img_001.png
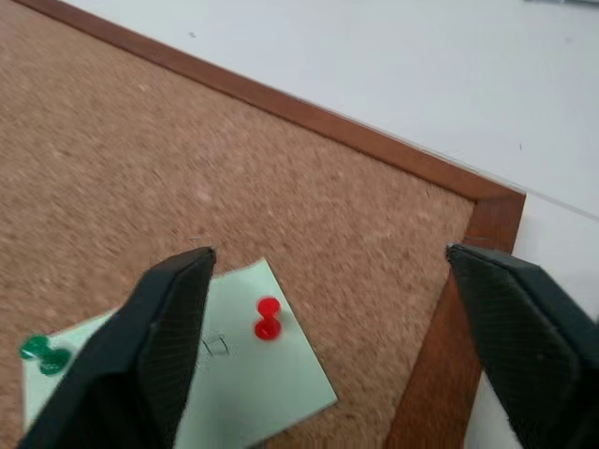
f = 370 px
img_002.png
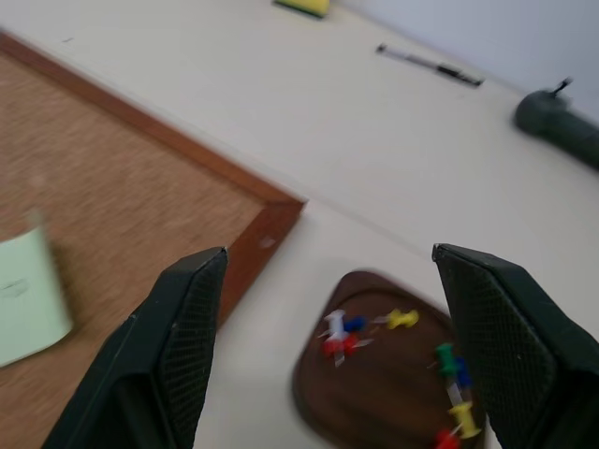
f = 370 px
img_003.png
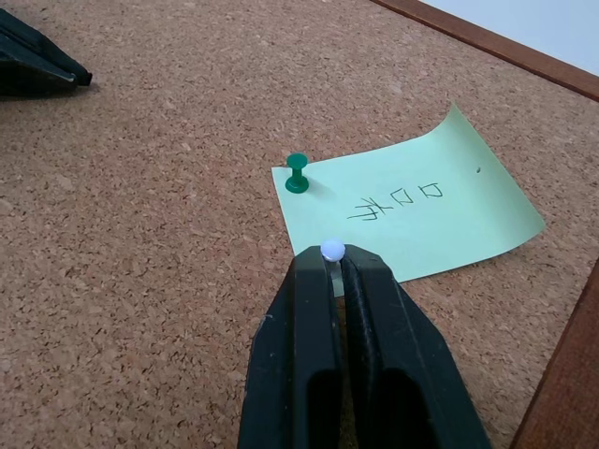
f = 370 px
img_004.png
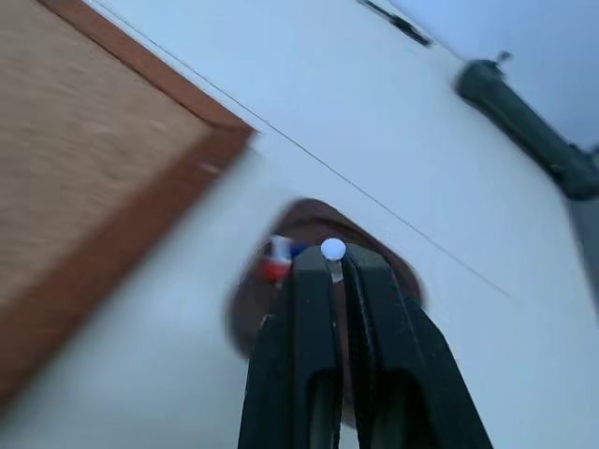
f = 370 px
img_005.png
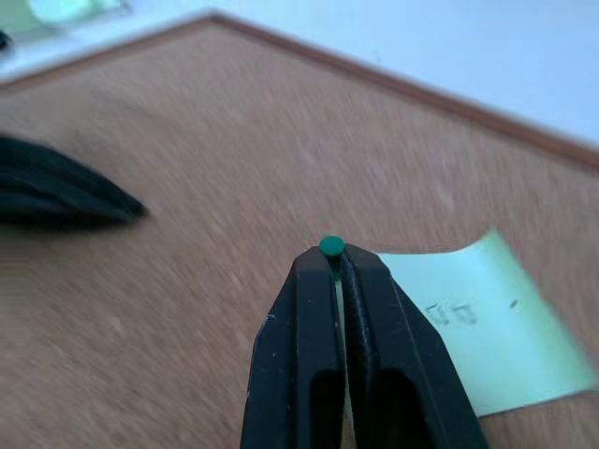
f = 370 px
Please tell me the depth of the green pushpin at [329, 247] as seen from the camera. 0.099 m.
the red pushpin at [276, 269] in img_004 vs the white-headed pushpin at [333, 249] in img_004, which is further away The red pushpin.
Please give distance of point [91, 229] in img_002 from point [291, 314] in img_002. 0.103 m.
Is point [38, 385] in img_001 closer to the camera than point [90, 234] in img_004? Yes.
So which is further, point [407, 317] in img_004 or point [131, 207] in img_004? Point [131, 207] in img_004.
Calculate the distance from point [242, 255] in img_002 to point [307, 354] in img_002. 0.057 m.
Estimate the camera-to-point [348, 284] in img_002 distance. 0.190 m.
